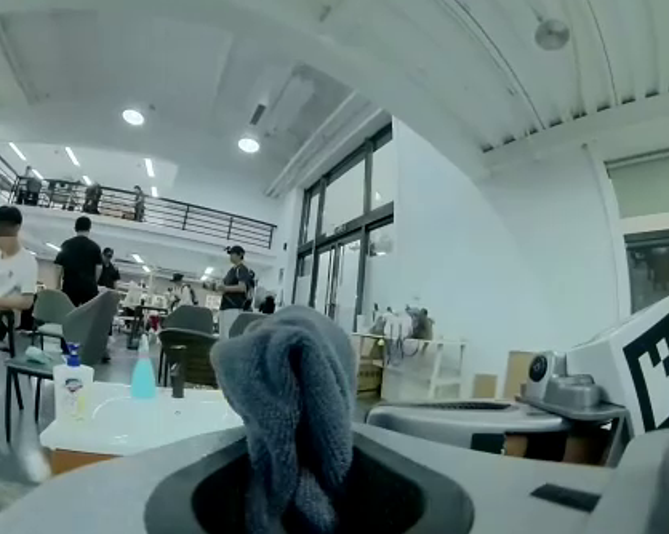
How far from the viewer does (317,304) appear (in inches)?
192.76

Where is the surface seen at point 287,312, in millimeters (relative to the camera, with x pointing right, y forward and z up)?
(-19, 96, -18)

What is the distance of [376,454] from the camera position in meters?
0.067

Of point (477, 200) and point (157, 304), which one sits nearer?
point (477, 200)

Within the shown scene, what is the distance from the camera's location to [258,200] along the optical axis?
6.192 meters

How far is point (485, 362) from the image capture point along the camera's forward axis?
1977 millimetres

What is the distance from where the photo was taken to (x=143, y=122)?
3.975 meters

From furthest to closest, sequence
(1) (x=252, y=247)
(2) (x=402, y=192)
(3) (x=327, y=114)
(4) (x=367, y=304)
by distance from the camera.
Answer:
(1) (x=252, y=247) → (3) (x=327, y=114) → (4) (x=367, y=304) → (2) (x=402, y=192)

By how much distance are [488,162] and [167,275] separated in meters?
5.964

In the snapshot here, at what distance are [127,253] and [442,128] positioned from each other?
6.135 metres

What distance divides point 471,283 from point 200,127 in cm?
572.4

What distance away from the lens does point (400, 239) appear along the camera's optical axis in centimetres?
315.0

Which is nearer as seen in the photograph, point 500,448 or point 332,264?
point 500,448

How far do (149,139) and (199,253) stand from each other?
2931mm

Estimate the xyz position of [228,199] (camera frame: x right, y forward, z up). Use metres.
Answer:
(-2.647, 5.760, 1.791)

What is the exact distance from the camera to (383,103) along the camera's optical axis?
5.327ft

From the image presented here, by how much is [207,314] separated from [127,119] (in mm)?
5218

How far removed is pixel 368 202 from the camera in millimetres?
4231

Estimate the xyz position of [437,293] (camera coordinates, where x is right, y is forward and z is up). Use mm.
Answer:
(1126, 2561, -267)

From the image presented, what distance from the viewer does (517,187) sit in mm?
2042

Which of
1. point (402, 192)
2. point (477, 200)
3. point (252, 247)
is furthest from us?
point (252, 247)

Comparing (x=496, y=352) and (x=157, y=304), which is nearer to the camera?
(x=496, y=352)

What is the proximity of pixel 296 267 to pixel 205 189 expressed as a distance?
3.034m
